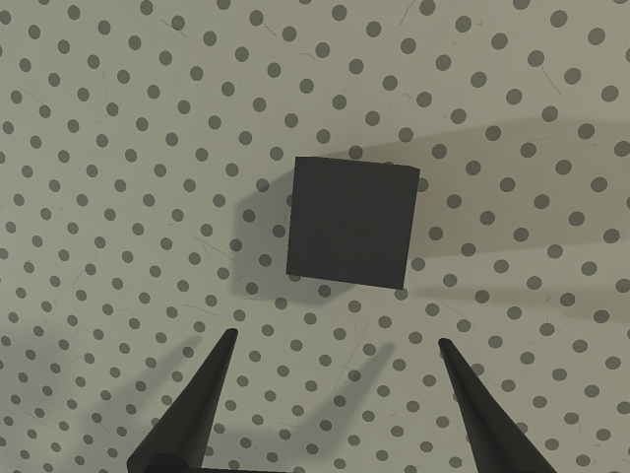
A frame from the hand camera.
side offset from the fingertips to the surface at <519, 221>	right by 9 centimeters
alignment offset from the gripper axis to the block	right by 0 centimeters; up by 6 centimeters
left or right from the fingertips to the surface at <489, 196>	right
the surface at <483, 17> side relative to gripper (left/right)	right
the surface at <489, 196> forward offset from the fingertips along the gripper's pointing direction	4 centimeters
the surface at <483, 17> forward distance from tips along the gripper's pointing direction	6 centimeters
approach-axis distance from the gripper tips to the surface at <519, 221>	4 centimeters
